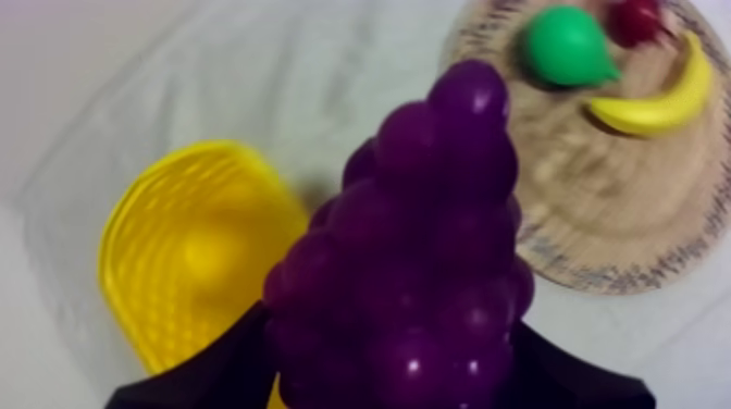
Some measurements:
The estimated depth of point (4, 225) from the camera is 44.4cm.
The range from the camera to point (115, 260) is 30.6cm.
The z-distance from the camera to point (672, 51) is 31.5cm.
The camera is separated from point (535, 89) by 34.7cm.
The depth of point (672, 358) is 32.8cm.
